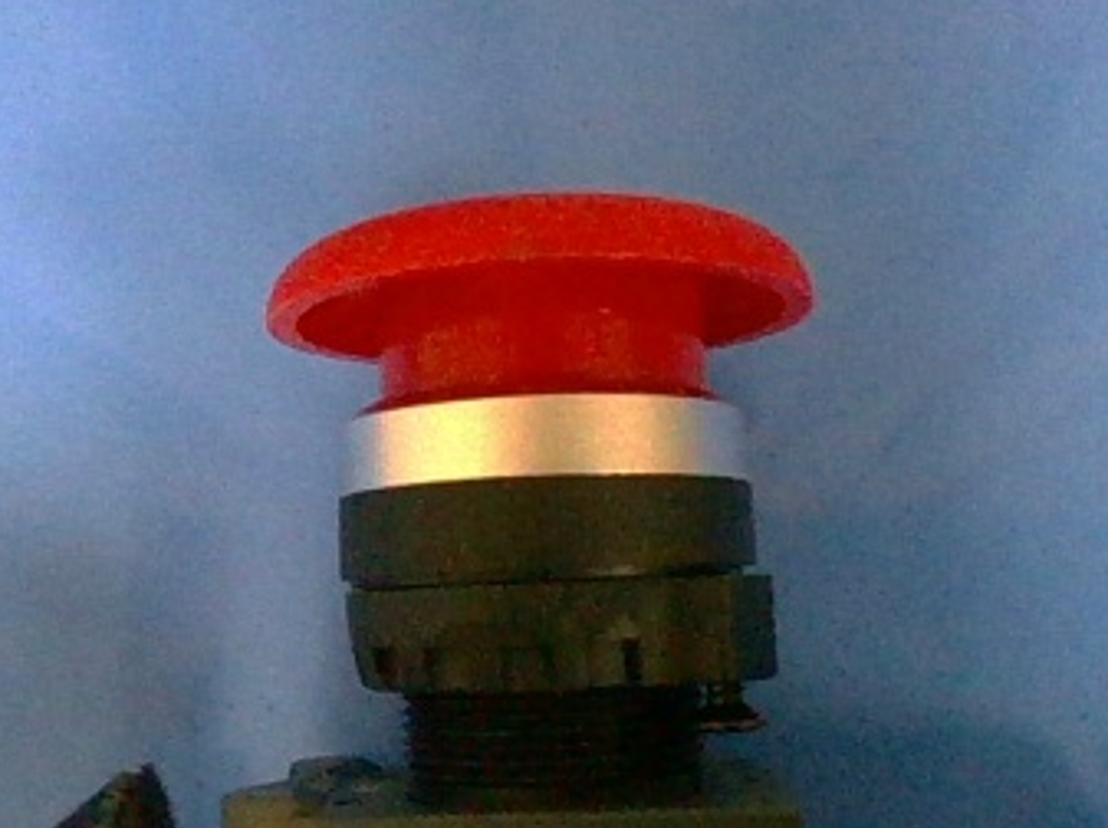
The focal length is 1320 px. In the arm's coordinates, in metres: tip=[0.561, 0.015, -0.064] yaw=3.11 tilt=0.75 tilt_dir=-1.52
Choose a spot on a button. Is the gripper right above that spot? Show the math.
Button: at (544, 310)
Where the gripper would land: (623, 784)
Error right in the image ≈ -0.005 m
Error up in the image ≈ 0.028 m
Image right, in the arm's axes = (cos(yaw), sin(yaw)) = (cos(3.11), sin(3.11)) = (-1.000, 0.032)
Image up, in the arm's axes = (-sin(yaw), cos(yaw)) = (-0.032, -1.000)
Move = error right × image right + error up × image up = -0.005 × (-1.000, 0.032) + 0.028 × (-0.032, -1.000) = (0.004, -0.028) m
Goal = tip + move = (0.561, 0.015) + (0.004, -0.028) = (0.565, -0.013) m
Distance to move = √(0.004² + (-0.028)²) = 0.028 m
Lined up (within 0.02 m)? 0.028 ≥ 0.02, so no
